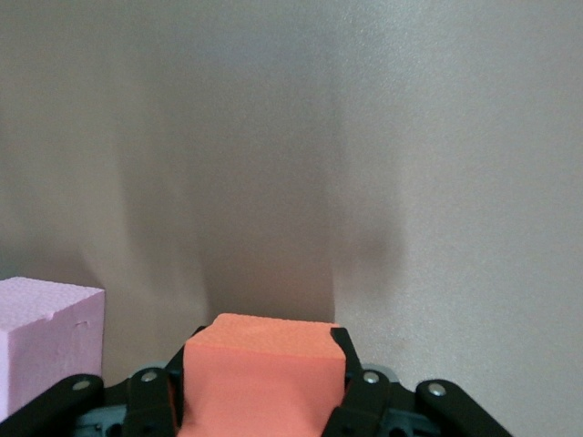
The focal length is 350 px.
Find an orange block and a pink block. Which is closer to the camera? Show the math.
Orange block: pixel (264, 377), depth ≈ 11.7 cm
Pink block: pixel (51, 322), depth ≈ 16.6 cm
Depths: 11.7 < 16.6
Closer: orange block
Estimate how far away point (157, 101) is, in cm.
18.6
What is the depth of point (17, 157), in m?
0.201
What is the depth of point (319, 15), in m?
0.170
